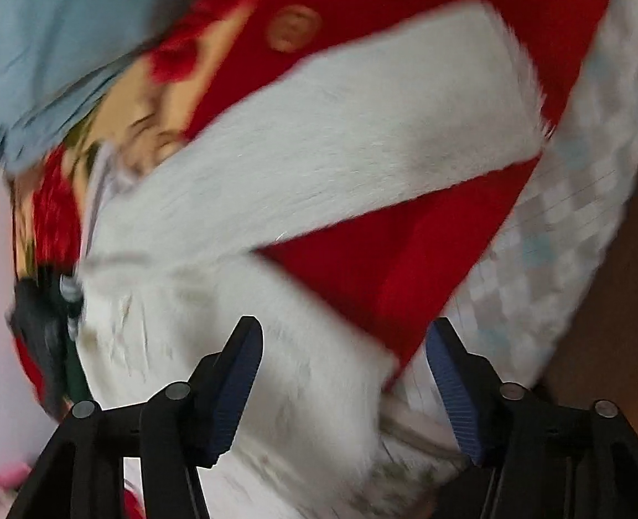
Operator: Compute the norm of the vector from the spot at (x=384, y=497) to the spot at (x=544, y=29). Measure in m. Use a full sentence.
Robot: The spot at (x=544, y=29) lies at a distance from the spot at (x=384, y=497) of about 0.533 m.
Operator: Compute the norm of the vector from the spot at (x=436, y=128) to the spot at (x=489, y=310). Measure in m. Use a full sentence.
Robot: The spot at (x=489, y=310) lies at a distance from the spot at (x=436, y=128) of about 0.164 m.
Operator: Compute the norm of the vector from the spot at (x=596, y=276) to the spot at (x=560, y=308). Measure in m. Use a full sentence.
Robot: The spot at (x=560, y=308) lies at a distance from the spot at (x=596, y=276) of about 0.047 m.
Operator: What's the depth to the spot at (x=384, y=497)? Measure in m. Use a full sentence.
Robot: The distance between the lens and the spot at (x=384, y=497) is 0.337 m.
Operator: Could you figure out which of the spot at (x=130, y=231) and the spot at (x=436, y=128) is farther away? Use a full sentence.
Robot: Comparing the spot at (x=130, y=231) with the spot at (x=436, y=128), the object at greater depth is the spot at (x=130, y=231).
